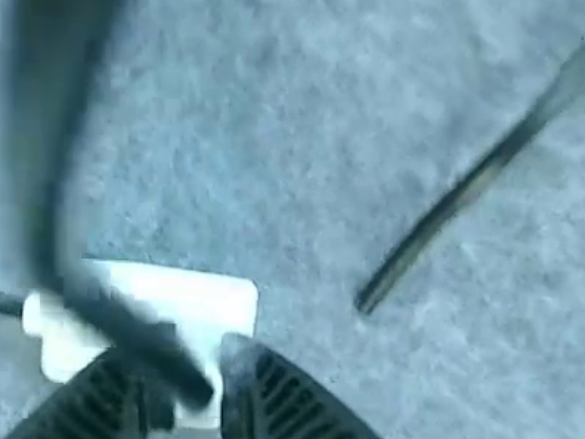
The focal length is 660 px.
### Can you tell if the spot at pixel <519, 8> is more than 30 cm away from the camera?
no

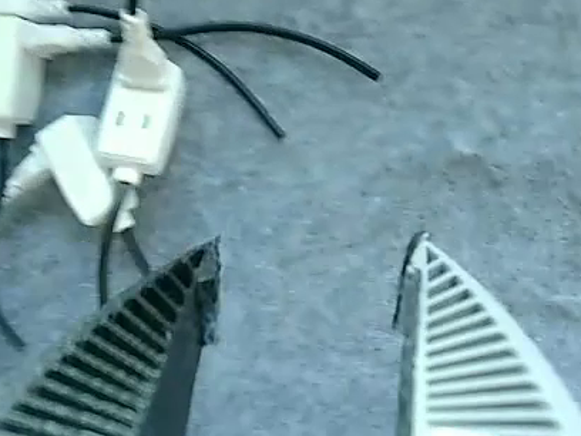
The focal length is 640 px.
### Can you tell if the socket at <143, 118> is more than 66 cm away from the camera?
no

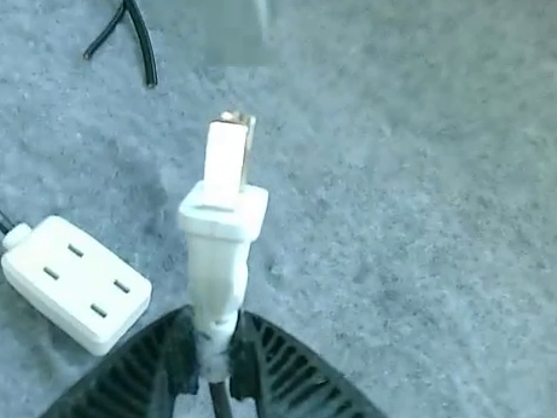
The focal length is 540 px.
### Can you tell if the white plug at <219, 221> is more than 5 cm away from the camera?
yes

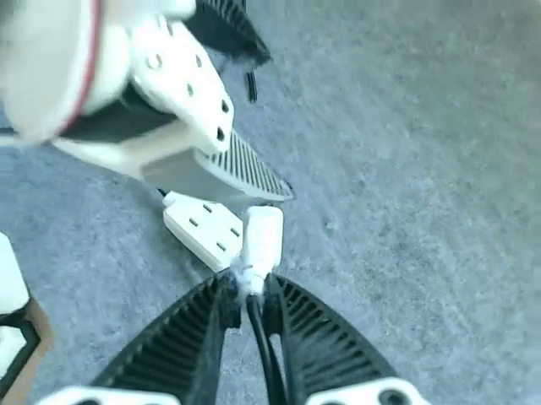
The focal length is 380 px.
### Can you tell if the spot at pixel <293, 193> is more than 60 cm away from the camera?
no

